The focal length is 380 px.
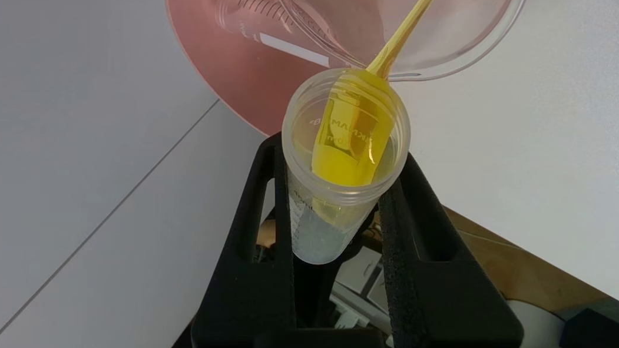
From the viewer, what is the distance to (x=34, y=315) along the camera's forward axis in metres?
0.366

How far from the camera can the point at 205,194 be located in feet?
1.772

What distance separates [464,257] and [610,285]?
34.9cm

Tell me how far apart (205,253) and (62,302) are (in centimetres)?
26.0

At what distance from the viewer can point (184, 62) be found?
0.373 m

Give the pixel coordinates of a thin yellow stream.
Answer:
(415, 13)

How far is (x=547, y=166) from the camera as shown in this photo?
0.879 ft

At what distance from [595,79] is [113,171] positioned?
1.253 ft

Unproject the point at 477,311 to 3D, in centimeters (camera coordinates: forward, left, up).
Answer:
(6.9, -3.0, -2.4)

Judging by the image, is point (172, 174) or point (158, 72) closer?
point (158, 72)

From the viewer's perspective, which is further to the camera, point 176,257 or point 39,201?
point 176,257

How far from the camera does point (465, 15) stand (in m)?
0.215

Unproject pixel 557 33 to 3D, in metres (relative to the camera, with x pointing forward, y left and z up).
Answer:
(0.194, -0.127, 0.072)

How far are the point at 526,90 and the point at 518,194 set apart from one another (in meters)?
0.109

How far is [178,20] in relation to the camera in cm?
24.8

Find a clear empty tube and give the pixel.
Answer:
(248,11)

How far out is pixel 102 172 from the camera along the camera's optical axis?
0.352m

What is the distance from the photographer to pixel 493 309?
0.069 meters

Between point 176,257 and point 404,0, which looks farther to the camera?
point 176,257
